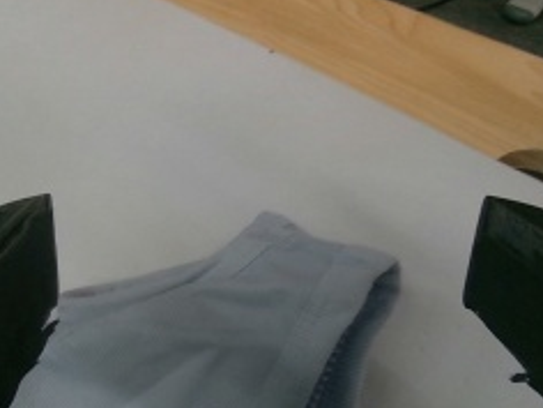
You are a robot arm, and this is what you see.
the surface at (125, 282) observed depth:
20.9 cm
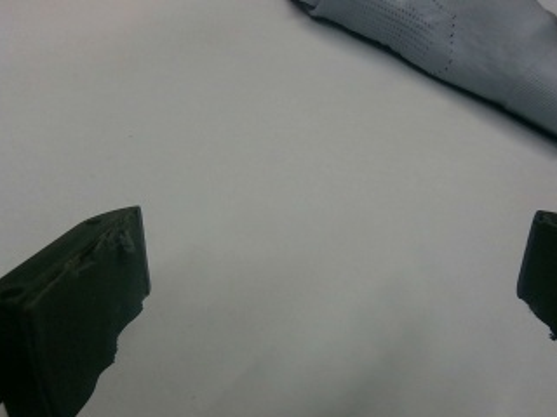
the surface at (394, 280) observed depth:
16.5 cm
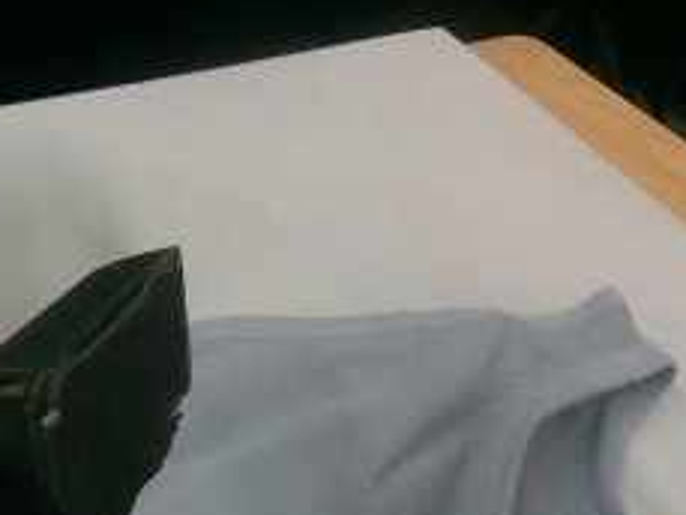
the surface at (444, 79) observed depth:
48.7 cm
